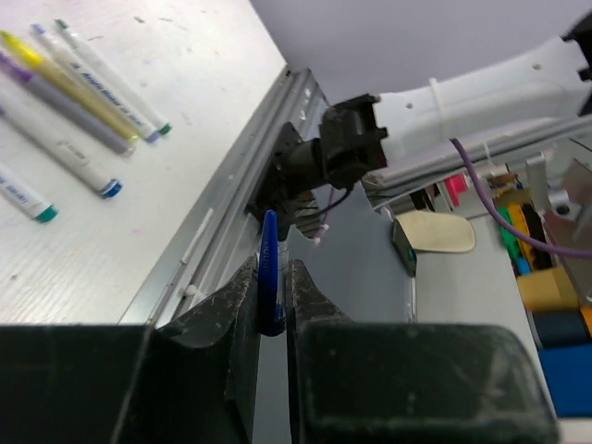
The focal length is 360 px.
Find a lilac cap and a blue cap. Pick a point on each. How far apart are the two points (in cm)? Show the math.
Lilac cap: pixel (17, 73), depth ≈ 23.6 cm
Blue cap: pixel (114, 187), depth ≈ 26.4 cm
Difference across the image ≈ 8.8 cm
Depth difference = 26.4 - 23.6 = 2.8 cm
Straight-line distance = √(difference across the image² + depth difference²) = √(8.8² + 2.8²) = 9.2 cm
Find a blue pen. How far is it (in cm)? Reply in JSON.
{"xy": [270, 310], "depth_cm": 12.3}
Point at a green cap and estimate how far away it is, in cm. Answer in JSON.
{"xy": [50, 213], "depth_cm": 22.5}
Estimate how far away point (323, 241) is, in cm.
55.6
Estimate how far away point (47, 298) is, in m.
0.220
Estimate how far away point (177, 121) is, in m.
0.357
